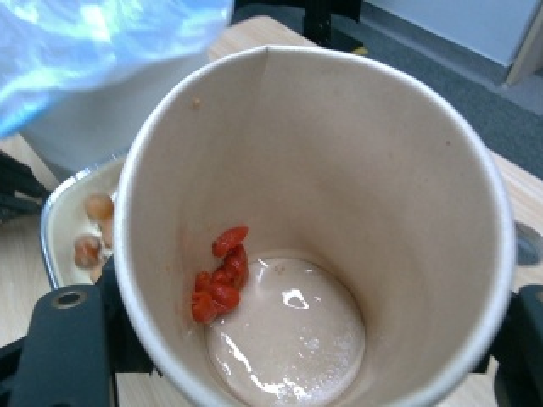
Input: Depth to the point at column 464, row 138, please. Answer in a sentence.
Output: The depth is 0.082m.
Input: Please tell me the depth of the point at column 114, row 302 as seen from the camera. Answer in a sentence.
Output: I'd estimate 0.072m.
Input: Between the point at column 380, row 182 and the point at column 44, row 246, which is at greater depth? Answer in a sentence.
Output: The point at column 44, row 246 lies farther out.
